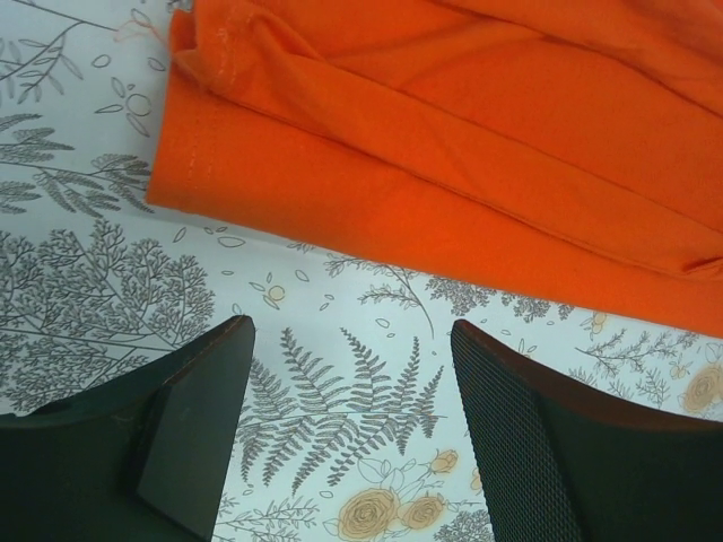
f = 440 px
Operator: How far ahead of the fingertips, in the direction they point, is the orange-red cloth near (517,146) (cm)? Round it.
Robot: In the gripper's forward direction, the gap from the tips to the orange-red cloth near (517,146) measures 10 cm.
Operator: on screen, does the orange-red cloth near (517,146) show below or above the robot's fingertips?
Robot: In the image, the orange-red cloth near (517,146) is above the robot's fingertips.
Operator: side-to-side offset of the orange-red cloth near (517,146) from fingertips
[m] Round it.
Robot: To line the gripper up with the orange-red cloth near (517,146), it needs to move 0.08 m right.
